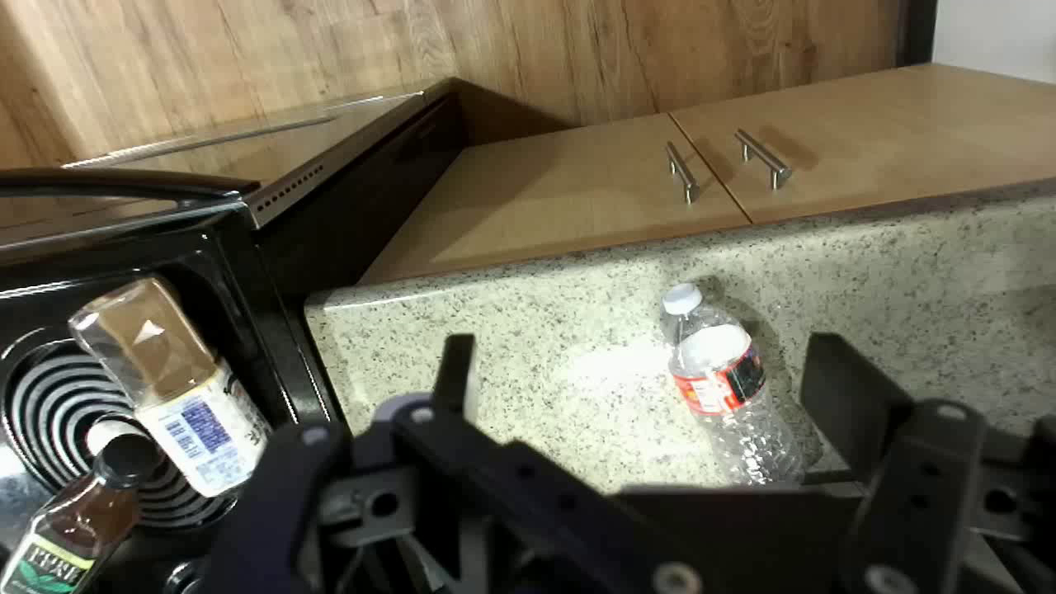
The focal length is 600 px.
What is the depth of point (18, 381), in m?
0.505
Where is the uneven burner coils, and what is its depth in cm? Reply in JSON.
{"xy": [45, 404], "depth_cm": 50.7}
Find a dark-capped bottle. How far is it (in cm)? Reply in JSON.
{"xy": [83, 523], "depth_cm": 48.3}
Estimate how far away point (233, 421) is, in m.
0.450
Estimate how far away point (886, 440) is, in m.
0.127
